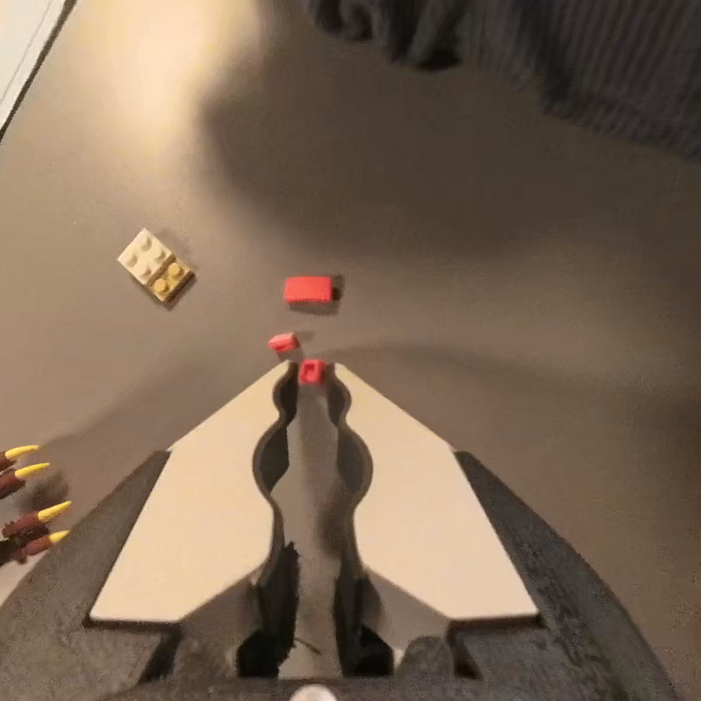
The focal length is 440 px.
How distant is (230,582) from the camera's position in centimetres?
6.2

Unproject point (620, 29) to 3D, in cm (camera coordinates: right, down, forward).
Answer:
(7.2, -8.5, 14.1)

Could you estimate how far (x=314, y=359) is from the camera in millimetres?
153

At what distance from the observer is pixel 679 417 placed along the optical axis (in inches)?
5.59

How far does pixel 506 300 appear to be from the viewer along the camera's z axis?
157 mm

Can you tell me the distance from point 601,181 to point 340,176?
88 millimetres

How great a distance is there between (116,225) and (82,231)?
0.015 m

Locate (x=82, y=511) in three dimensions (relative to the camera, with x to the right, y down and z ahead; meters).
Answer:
(-0.101, 0.062, 0.151)

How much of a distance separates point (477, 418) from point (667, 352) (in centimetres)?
6.1

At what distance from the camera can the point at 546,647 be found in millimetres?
57

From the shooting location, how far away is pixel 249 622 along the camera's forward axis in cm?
6.3

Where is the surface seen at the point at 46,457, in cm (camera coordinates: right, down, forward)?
(-11.8, 4.3, 15.8)

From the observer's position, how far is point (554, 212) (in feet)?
0.534

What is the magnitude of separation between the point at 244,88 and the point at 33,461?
16.8 cm

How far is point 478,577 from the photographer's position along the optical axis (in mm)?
67

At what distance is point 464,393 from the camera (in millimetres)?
150
